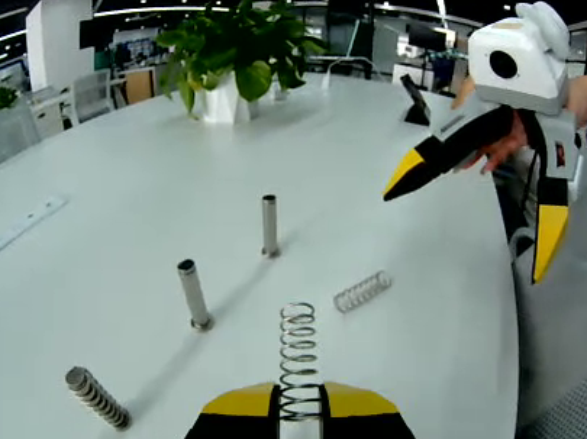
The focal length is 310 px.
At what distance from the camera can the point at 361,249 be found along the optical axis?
29.1 centimetres

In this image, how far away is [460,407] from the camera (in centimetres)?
15.0

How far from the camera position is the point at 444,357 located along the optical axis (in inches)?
7.30

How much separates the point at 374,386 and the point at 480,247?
0.220 m

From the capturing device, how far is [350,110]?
2.710ft

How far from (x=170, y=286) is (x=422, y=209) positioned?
0.301 meters

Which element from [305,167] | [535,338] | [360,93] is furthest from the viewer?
[360,93]

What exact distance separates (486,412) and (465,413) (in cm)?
1.7

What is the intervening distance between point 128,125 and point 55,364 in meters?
0.733

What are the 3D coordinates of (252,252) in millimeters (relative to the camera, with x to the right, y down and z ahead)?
(-38, 30, 282)

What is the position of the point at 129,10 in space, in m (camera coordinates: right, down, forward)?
(-3.048, -4.085, 4.232)

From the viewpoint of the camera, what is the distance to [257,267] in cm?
26.5

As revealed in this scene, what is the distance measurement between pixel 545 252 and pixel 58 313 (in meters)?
0.366

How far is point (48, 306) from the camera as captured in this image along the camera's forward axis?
0.680ft

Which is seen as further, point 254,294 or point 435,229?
point 435,229

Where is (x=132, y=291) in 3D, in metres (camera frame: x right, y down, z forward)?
(-0.138, 0.059, 0.232)

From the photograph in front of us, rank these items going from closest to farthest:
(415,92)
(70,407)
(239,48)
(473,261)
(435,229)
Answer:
1. (70,407)
2. (473,261)
3. (435,229)
4. (239,48)
5. (415,92)

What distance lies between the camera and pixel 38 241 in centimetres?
29.0

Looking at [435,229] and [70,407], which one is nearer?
[70,407]

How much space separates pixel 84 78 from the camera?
2250mm

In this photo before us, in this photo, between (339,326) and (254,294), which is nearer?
(339,326)

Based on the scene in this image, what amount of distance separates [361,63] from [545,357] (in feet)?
5.978

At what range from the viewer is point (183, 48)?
585mm
